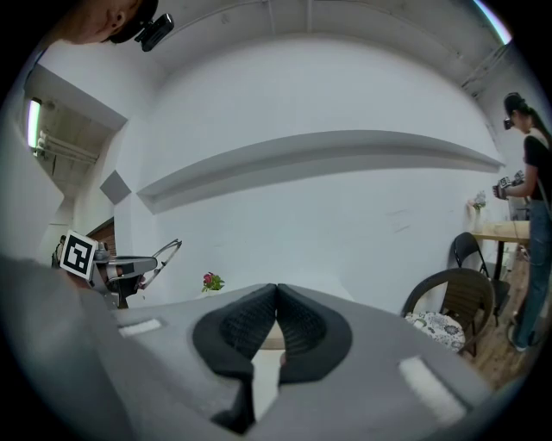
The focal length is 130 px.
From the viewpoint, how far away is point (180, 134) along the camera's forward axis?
61.5 cm

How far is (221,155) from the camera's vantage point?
0.575 metres

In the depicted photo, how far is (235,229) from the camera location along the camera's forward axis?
702 millimetres

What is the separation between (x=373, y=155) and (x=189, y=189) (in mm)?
1180

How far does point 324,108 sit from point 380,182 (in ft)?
1.660

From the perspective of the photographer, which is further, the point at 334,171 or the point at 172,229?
the point at 172,229

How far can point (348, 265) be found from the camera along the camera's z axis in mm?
626

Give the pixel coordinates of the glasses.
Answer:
[163,262]

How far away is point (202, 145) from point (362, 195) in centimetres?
90.6

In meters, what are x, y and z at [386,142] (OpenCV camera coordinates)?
(0.662, -0.463, 0.577)

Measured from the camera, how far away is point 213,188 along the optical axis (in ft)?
2.392

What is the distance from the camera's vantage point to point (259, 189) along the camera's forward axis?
0.696 m

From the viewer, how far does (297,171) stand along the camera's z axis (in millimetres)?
677

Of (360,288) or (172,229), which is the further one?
(172,229)

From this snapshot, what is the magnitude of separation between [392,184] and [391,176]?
0.054 meters

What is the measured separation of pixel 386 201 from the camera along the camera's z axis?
61.2 cm

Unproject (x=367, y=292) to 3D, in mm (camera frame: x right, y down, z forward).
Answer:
(524, 424, 602)
